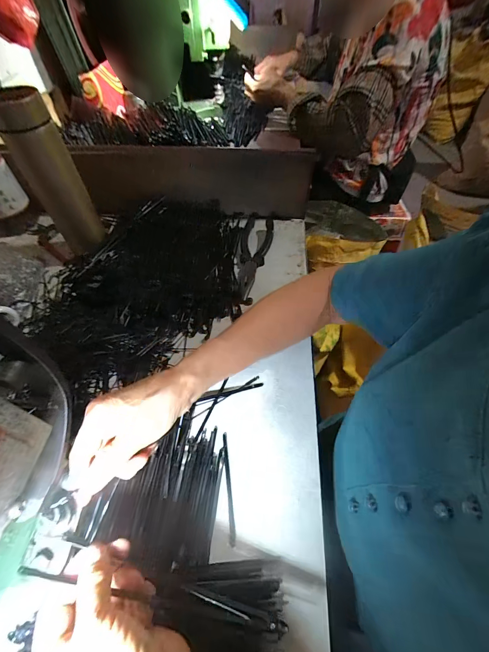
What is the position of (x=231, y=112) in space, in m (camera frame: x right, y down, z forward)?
(-0.036, -0.578, 0.810)

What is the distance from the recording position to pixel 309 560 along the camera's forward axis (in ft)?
0.867

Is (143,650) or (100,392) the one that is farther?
(100,392)

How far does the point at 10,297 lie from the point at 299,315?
1.309 feet

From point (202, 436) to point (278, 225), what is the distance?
0.384 metres

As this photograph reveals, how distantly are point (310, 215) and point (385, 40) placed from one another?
360 mm

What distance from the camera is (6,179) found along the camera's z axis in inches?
19.22

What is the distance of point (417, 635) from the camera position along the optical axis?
18.3cm

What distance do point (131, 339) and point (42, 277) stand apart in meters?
0.223

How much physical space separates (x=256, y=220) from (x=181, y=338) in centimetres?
27.2

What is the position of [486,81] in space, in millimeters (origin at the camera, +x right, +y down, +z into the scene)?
(1493, -1505, 1838)

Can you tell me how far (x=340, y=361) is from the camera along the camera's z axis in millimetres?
869

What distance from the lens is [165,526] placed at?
0.897 ft

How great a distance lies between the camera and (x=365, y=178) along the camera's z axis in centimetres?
84.1

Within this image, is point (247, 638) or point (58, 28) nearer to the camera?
point (247, 638)

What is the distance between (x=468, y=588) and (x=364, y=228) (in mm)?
742

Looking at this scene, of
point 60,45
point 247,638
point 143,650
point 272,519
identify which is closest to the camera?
point 143,650

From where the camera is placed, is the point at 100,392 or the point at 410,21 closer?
the point at 100,392

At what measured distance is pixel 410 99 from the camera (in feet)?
2.260

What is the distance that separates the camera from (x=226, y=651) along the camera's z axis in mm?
222

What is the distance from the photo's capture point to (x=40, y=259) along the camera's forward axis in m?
0.505

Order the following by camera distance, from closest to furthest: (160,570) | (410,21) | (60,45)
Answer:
(160,570) → (410,21) → (60,45)

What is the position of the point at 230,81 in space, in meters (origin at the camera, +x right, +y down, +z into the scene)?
(-0.041, -0.726, 0.886)
